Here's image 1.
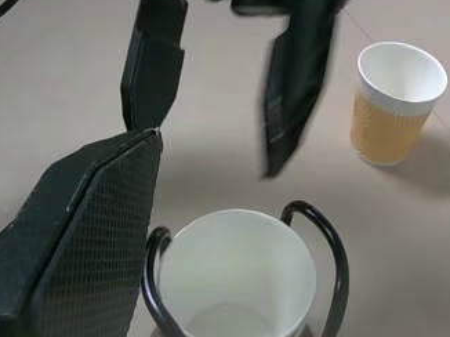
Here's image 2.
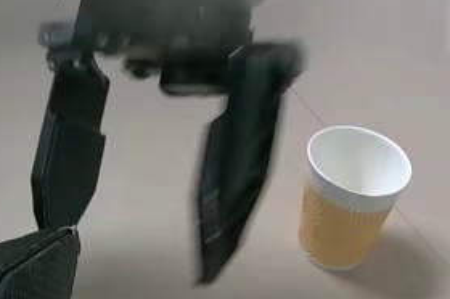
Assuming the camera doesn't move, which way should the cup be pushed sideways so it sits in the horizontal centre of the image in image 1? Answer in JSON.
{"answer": "left"}
